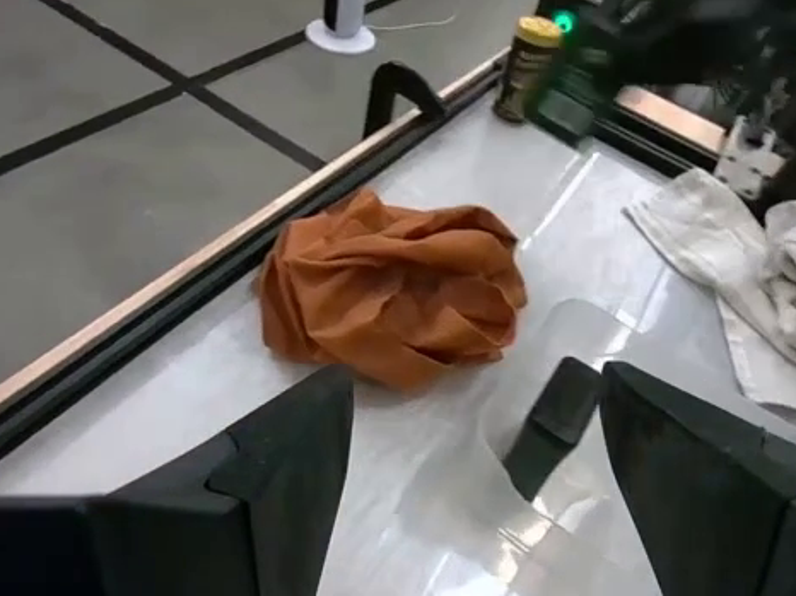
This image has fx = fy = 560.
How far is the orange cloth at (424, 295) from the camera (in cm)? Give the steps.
Actual size ≈ 18.0 cm
Opposite edges: (262, 271), (517, 310)
Size in pixels = √((517 - 262)² + (310 - 271)²) = 258 px
Distance from the camera = focal length × actual size / size in pixels = 560 × 18.0 / 258 = 39.1 cm
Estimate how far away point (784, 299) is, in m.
0.493
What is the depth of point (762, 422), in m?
0.440
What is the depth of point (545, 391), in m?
0.314
